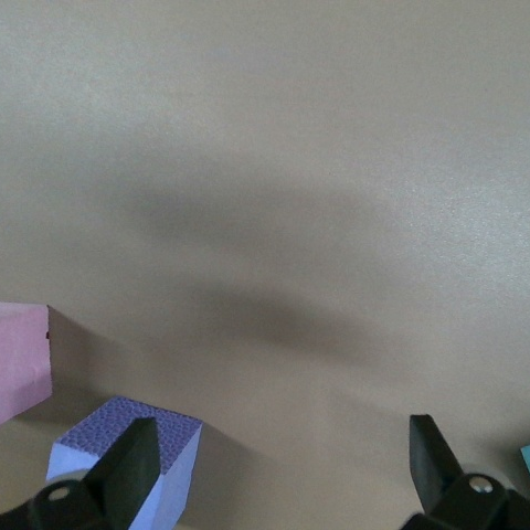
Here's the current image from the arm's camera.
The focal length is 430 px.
lateral delta fingertips to the purple block @ (4, 380)
Answer in mm. 159 millimetres to the left
